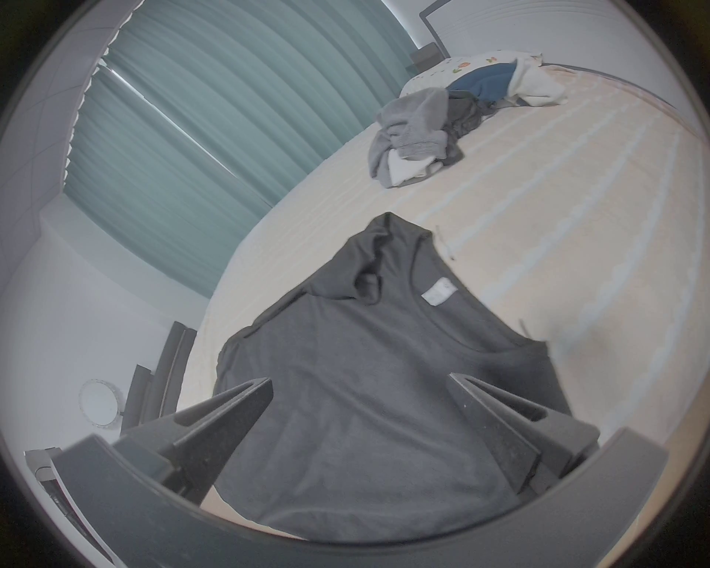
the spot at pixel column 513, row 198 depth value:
19cm
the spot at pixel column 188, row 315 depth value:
195cm
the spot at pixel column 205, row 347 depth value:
65cm
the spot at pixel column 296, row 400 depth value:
23cm
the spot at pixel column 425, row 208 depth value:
28cm
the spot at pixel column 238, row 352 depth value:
41cm
